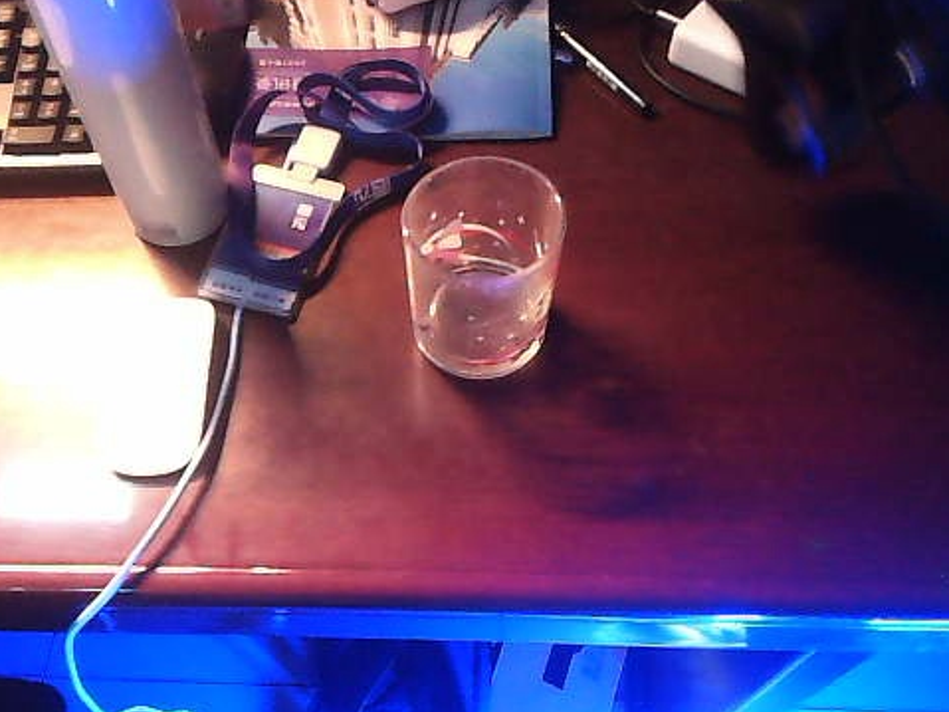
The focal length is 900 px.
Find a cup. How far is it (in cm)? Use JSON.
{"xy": [482, 221], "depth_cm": 47.0}
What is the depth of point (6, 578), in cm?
45.5
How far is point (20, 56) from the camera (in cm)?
60.2
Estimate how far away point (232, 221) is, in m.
0.551
